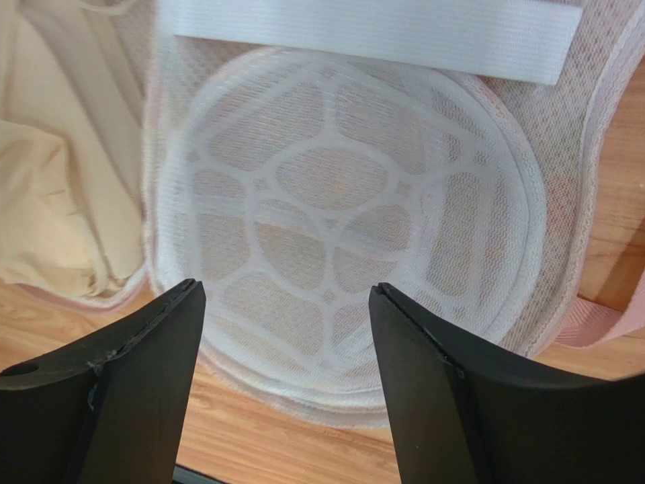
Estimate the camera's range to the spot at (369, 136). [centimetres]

Around 16.7 centimetres.

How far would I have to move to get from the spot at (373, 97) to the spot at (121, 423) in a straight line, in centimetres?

Around 13.2 centimetres.

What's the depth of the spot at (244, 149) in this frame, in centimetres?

Around 17.2 centimetres.

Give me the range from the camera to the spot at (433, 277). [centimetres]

Around 18.5 centimetres.

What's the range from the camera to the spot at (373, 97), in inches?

Around 6.3 inches.

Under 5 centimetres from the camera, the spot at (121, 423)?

No.

